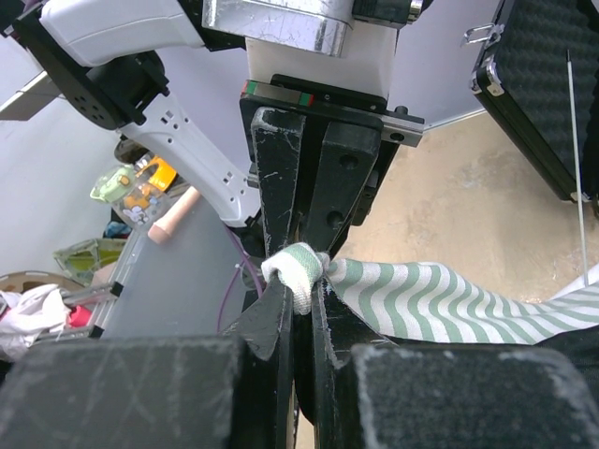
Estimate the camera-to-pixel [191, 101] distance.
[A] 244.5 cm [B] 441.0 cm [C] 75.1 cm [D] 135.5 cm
[C]
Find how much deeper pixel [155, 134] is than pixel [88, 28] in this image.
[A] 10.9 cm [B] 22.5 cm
[A]
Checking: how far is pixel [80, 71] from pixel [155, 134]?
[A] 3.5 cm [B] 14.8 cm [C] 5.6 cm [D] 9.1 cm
[D]
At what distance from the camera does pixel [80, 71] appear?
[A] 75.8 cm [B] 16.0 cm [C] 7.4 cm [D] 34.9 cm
[D]
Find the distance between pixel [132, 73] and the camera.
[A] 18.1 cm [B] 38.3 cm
[B]
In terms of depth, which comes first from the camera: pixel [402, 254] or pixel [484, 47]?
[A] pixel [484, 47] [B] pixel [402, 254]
[A]
